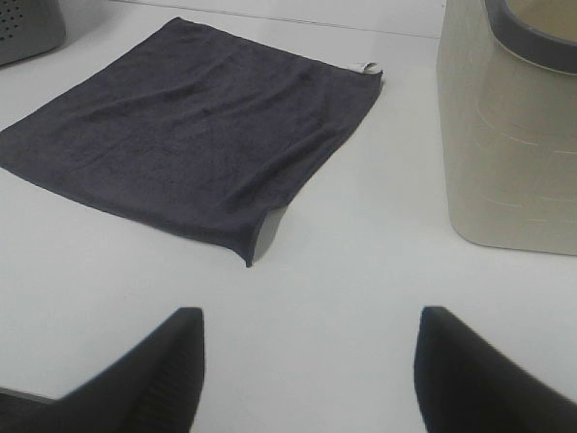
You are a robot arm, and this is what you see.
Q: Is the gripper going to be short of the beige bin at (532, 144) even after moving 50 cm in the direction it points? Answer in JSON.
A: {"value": false}
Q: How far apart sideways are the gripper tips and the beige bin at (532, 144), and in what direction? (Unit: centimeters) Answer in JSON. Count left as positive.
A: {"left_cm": -15.7}
